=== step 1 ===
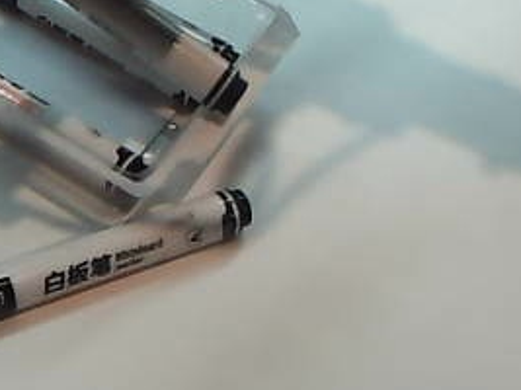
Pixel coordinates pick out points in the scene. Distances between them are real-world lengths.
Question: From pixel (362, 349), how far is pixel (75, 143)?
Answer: 11.4 cm.

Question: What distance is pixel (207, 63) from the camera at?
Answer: 27.9 cm.

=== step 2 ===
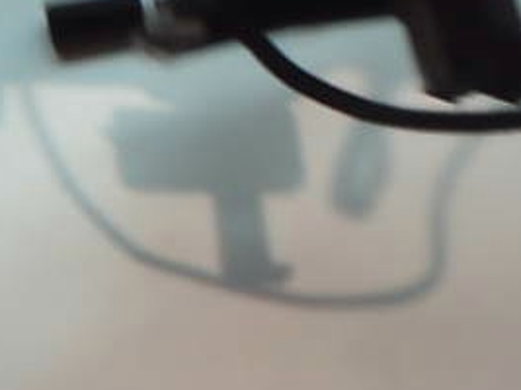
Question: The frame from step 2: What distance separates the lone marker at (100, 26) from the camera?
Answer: 28.9 cm.

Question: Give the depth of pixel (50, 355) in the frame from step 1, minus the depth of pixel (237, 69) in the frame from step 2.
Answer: -4.8 cm.

